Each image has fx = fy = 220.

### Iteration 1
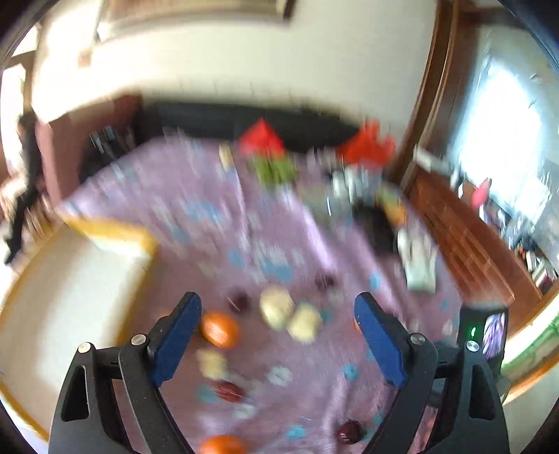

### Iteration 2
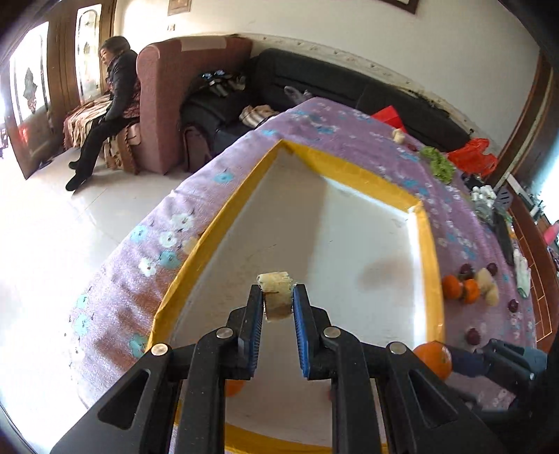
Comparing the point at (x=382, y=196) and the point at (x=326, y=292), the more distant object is the point at (x=382, y=196).
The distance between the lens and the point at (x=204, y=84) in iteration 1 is 1.31 m.
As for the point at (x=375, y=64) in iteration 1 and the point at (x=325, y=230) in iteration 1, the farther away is the point at (x=375, y=64) in iteration 1.
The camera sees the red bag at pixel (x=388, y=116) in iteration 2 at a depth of 0.91 m.
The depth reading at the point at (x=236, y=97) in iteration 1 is 1.40 m.
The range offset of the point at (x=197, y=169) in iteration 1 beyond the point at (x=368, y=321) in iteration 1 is 0.43 m.
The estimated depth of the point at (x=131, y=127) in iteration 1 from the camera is 1.20 m.
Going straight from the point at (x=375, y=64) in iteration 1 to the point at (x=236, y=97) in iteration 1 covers 1.15 m.
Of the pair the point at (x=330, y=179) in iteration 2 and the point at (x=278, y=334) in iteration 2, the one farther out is the point at (x=330, y=179) in iteration 2.
